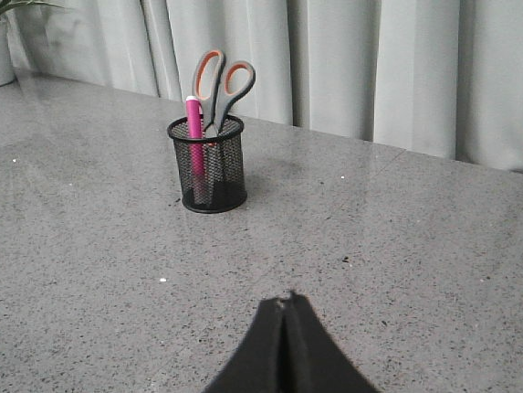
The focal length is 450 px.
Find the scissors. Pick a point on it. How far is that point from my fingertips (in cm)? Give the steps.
Where the fingertips would meet: at (289, 331), depth ~ 11.7 cm
Scissors: at (216, 104), depth ~ 54.8 cm
Ahead = object depth - fingertip depth = 54.8 - 11.7 = 43.1 cm
Right of the fingertips ~ -8.6 cm
Down from the fingertips ~ -16.1 cm
Total distance = sqrt(ahead**2 + right**2 + down**2) = sqrt(43.1**2 + (-8.6)**2 + (-16.1)**2) = 46.8 cm
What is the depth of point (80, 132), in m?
0.793
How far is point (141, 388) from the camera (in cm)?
32.6
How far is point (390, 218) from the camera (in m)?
0.519
